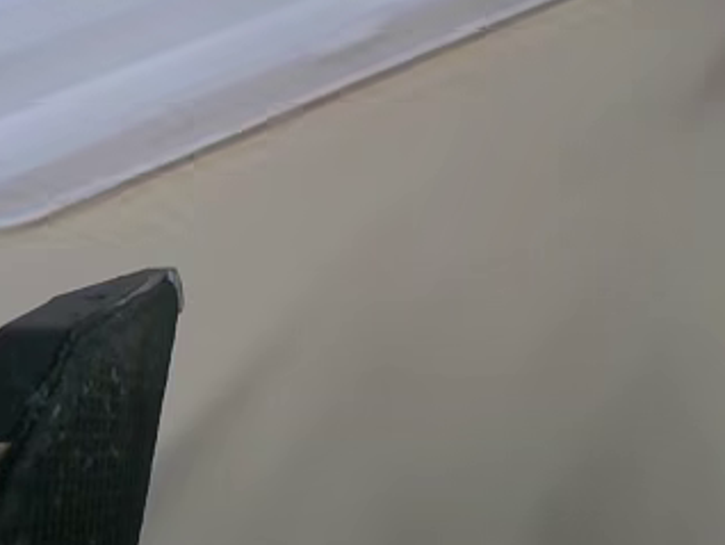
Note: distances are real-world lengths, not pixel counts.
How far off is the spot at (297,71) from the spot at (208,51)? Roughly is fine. Taking depth into account, the spot at (208,51) and the spot at (297,71) are 3 cm apart.
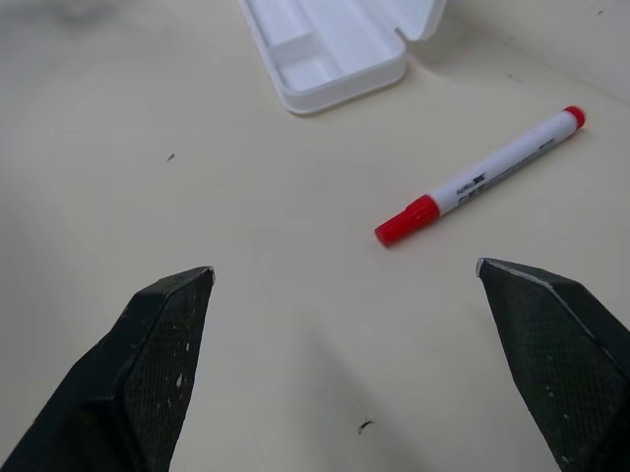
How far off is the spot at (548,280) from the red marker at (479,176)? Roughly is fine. Taking depth into account, the red marker at (479,176) and the spot at (548,280) are 13 cm apart.
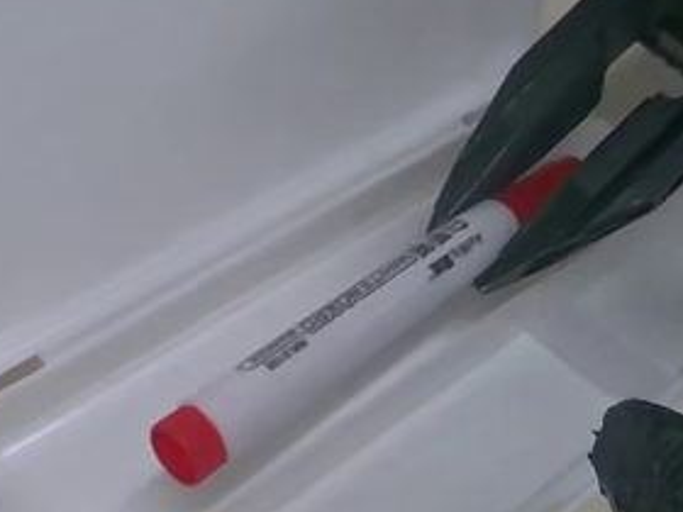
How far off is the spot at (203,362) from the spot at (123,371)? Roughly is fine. Taking depth into account, the spot at (123,371) and the spot at (203,362) are 2 cm apart.
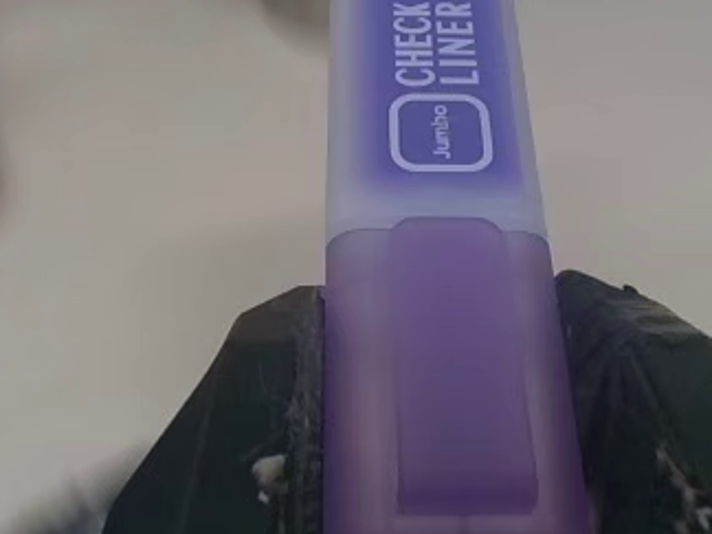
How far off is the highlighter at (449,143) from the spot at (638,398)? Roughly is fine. Taking depth into account, the spot at (638,398) and the highlighter at (449,143) are 5 cm apart.
